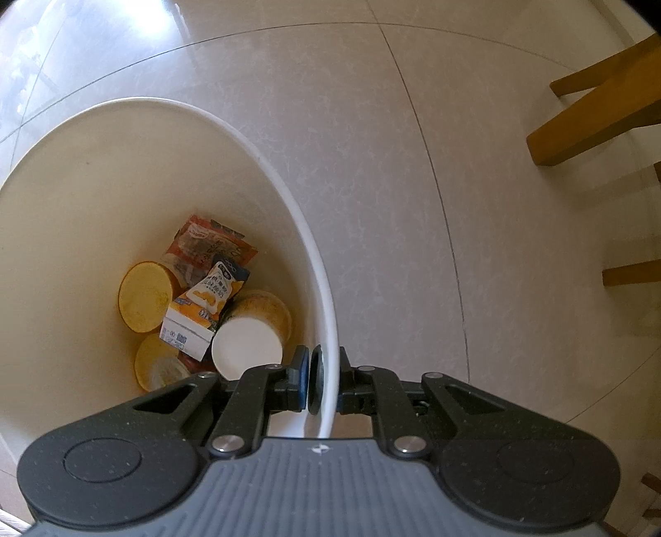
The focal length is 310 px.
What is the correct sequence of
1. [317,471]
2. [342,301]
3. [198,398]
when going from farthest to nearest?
[342,301] > [198,398] > [317,471]

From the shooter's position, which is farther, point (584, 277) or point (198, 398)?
point (584, 277)

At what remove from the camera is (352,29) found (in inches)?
14.15

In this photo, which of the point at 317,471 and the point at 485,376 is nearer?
the point at 317,471

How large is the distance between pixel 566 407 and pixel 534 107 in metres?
0.538

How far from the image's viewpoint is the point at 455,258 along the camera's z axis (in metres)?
0.361

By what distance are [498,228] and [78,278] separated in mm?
473

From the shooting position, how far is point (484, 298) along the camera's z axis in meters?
0.365

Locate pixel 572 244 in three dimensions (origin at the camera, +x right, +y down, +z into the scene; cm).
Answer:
(40.6, -8.0, 39.1)

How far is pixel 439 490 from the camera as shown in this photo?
0.042m

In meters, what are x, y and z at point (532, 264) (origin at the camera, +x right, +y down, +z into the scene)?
(0.295, -0.041, 0.377)

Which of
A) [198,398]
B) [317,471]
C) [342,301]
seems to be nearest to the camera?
[317,471]

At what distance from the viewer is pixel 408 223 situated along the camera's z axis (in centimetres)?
35.6

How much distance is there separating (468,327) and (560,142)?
0.973 feet

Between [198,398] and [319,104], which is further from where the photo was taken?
[319,104]

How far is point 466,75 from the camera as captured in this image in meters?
0.374

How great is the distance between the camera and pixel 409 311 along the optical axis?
352mm

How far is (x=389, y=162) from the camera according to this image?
14.02 inches

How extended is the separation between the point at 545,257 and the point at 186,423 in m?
0.488

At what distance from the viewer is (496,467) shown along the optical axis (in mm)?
45

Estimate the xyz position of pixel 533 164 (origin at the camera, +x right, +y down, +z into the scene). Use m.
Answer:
(0.327, -0.206, 0.383)

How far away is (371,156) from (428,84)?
17.3cm

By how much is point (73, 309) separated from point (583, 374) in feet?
2.288
